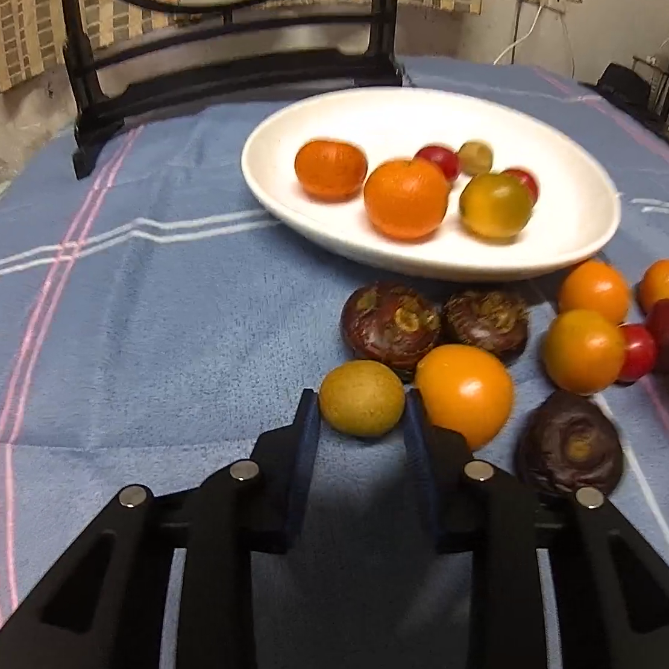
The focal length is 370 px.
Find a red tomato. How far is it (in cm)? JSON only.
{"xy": [641, 346], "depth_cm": 13.5}
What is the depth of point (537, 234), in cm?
20.7
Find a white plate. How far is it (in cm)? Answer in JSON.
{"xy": [574, 219], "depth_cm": 21.3}
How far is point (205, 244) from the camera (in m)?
0.199
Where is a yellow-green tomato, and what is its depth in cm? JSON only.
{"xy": [493, 202], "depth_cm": 17.8}
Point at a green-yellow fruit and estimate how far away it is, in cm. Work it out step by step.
Location: (360, 398)
Opposite edges: (319, 399), (404, 399)
Size in pixels = 404 - 319 = 85 px
True size ≈ 2.8 cm
Distance from the camera = focal length × true size / size in pixels = 370 × 2.8 / 85 = 12.2 cm
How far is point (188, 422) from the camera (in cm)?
13.0
